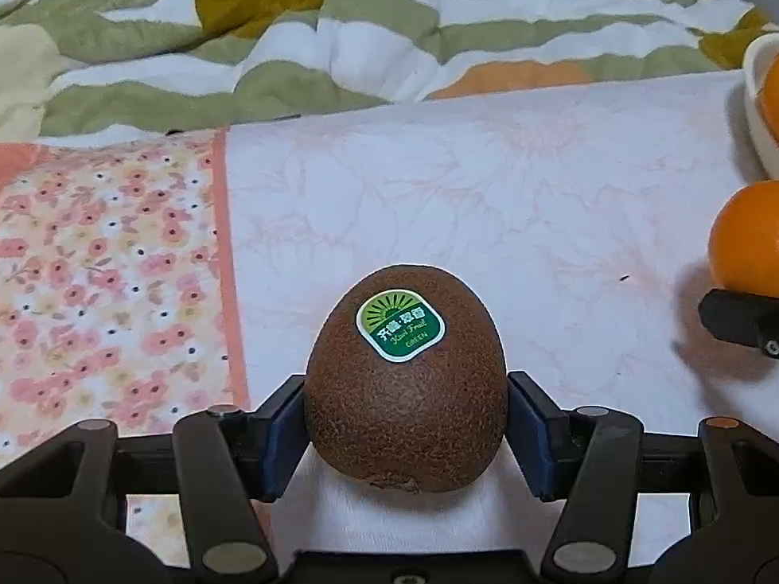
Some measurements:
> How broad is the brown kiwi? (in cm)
About 5 cm
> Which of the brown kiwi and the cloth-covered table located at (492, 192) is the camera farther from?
The cloth-covered table
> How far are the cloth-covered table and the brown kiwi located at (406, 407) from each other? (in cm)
About 14 cm
